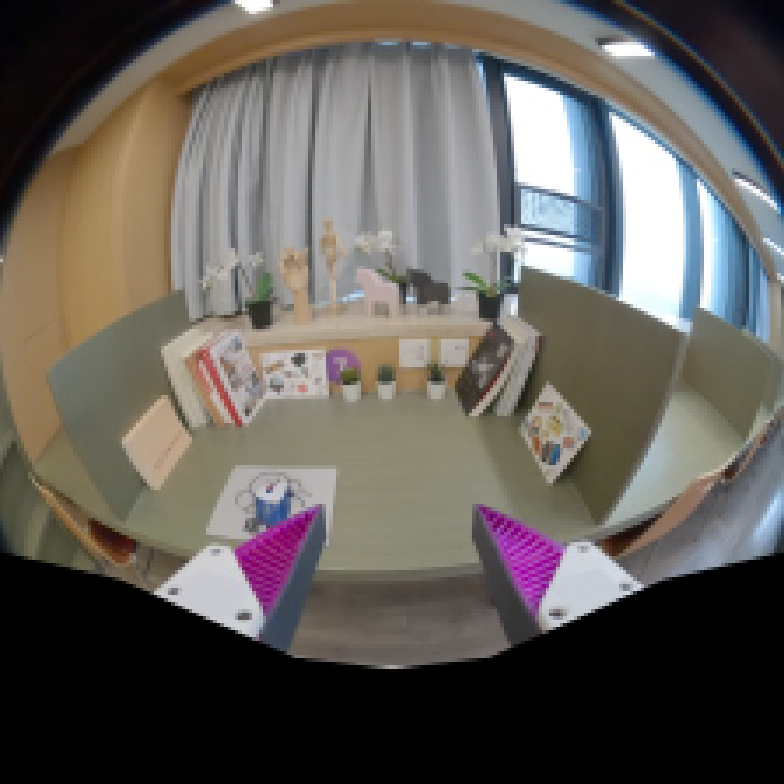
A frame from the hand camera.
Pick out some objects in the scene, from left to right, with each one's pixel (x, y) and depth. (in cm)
- book: [159, 442]; 60.4 cm
- book: [173, 355]; 68.7 cm
- book: [201, 379]; 72.6 cm
- white orchid plant: [215, 274]; 77.8 cm
- book: [243, 393]; 81.1 cm
- small potted plant: [260, 309]; 87.9 cm
- wooden mannequin figure: [292, 264]; 82.2 cm
- colorful sticker board: [302, 372]; 91.1 cm
- wooden mannequin figure: [330, 246]; 90.9 cm
- purple card: [337, 362]; 90.8 cm
- small potted plant: [351, 383]; 89.5 cm
- white orchid plant: [365, 243]; 89.3 cm
- pink horse figurine: [376, 288]; 89.6 cm
- small potted plant: [386, 376]; 89.3 cm
- black horse figurine: [425, 288]; 89.2 cm
- small potted plant: [435, 376]; 89.2 cm
- book: [477, 386]; 81.9 cm
- white orchid plant: [509, 239]; 70.1 cm
- book: [526, 341]; 69.8 cm
- colorful sticker board: [554, 435]; 60.7 cm

